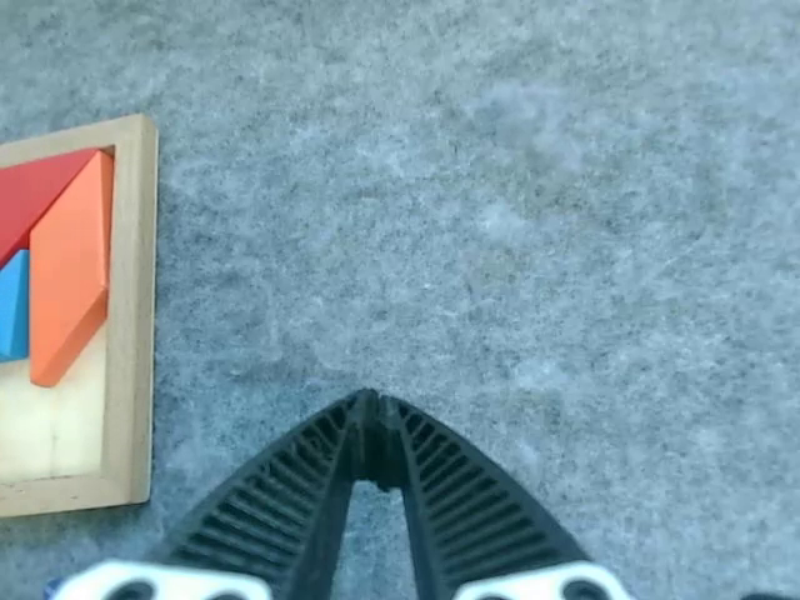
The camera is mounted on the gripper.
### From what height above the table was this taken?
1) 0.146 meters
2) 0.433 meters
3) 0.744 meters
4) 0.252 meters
1

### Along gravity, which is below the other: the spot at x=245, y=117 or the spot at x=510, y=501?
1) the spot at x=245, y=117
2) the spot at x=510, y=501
1

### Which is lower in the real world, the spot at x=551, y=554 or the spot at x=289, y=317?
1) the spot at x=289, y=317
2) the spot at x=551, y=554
1

